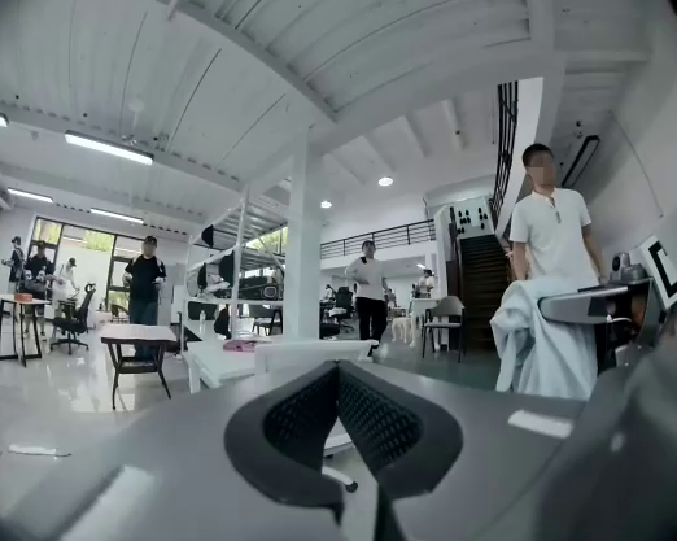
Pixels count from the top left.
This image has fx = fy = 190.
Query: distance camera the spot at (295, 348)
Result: Approx. 25.9 inches.
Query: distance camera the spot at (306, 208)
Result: Approx. 68.9 inches.
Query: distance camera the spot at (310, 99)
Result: Approx. 55.2 inches.
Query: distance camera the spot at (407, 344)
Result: Approx. 128.3 inches.
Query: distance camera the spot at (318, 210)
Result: Approx. 73.8 inches.
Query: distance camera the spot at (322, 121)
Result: Approx. 65.1 inches.
